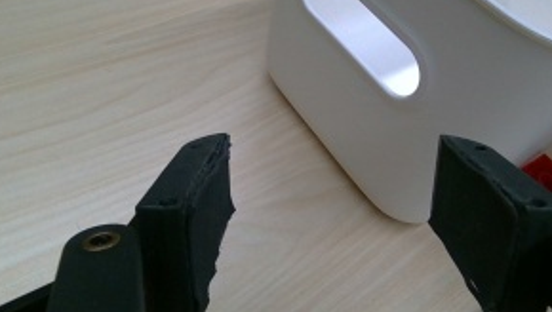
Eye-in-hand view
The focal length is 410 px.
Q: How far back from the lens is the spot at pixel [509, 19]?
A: 12.6cm
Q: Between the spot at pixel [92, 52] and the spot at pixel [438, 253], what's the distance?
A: 26.2cm
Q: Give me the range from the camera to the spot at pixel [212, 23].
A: 32.5cm
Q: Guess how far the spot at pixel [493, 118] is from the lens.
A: 15.3cm
